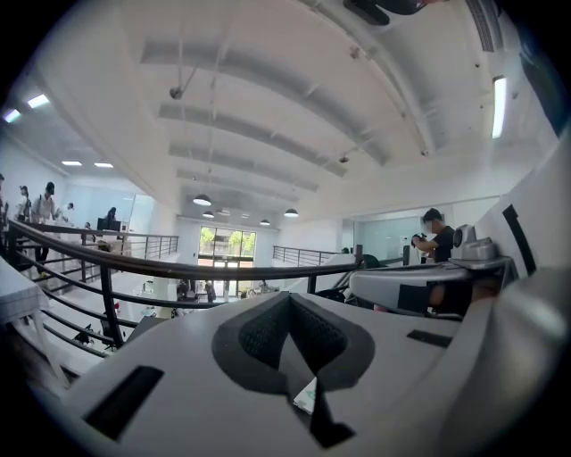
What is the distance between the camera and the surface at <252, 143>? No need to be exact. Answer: about 327cm
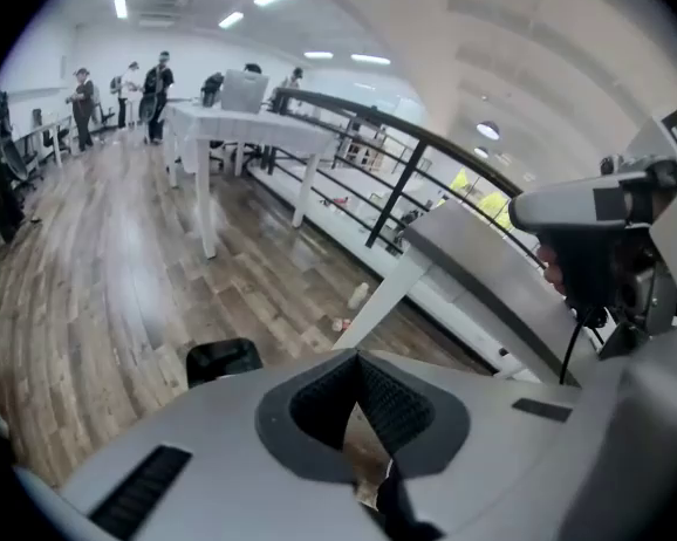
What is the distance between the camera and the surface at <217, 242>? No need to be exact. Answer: about 106cm
